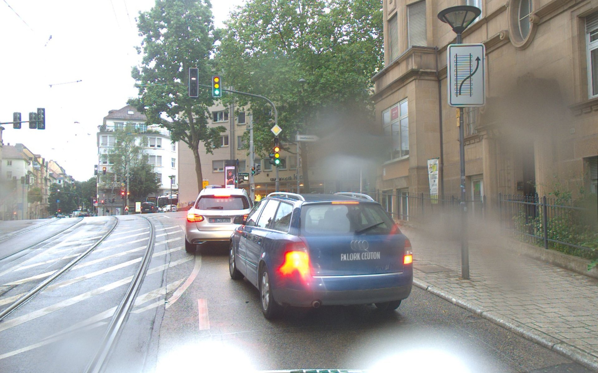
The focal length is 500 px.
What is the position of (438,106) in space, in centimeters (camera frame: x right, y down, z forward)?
(488, -267, 1825)

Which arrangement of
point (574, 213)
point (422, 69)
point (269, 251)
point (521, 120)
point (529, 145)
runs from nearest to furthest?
point (269, 251), point (574, 213), point (521, 120), point (529, 145), point (422, 69)

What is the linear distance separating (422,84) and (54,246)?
1293 centimetres

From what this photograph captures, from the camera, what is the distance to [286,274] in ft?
17.7

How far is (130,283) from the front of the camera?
8.17m

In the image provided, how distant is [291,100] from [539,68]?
101 feet

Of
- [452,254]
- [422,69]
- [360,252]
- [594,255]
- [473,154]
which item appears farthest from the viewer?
[422,69]

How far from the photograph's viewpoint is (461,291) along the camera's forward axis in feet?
24.2

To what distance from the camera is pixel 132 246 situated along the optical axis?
12995mm

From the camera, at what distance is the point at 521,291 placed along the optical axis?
23.6 feet

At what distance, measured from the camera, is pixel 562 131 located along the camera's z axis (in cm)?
1224

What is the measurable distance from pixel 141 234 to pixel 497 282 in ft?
39.3

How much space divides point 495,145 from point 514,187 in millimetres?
1250

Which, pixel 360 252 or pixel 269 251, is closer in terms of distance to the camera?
pixel 360 252

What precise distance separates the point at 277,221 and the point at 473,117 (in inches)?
483

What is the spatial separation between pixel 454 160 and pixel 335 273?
1322 centimetres

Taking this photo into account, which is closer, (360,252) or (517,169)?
(360,252)

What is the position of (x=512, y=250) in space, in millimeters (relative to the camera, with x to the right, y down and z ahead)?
(4612, 1406, 11121)

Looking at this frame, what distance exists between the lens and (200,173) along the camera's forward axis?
173ft

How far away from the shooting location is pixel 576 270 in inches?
338

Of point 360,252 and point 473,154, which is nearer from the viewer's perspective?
point 360,252

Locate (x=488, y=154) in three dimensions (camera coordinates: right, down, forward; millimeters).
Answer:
(5278, -779, 14382)

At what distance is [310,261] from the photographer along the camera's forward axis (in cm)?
532
